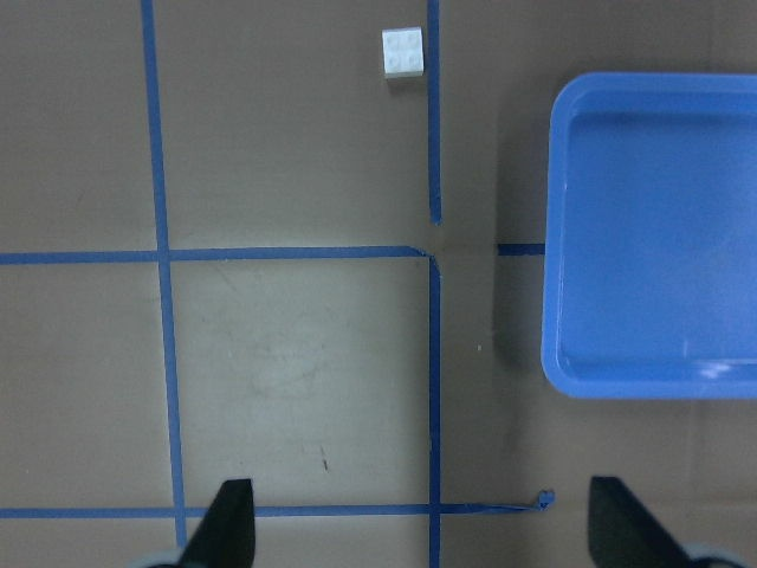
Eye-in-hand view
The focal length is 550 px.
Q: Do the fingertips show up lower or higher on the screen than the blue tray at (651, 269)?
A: lower
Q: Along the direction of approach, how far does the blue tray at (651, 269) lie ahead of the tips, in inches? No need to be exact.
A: ~13 in
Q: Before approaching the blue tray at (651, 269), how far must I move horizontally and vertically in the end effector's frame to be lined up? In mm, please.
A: right by 222 mm; up by 38 mm
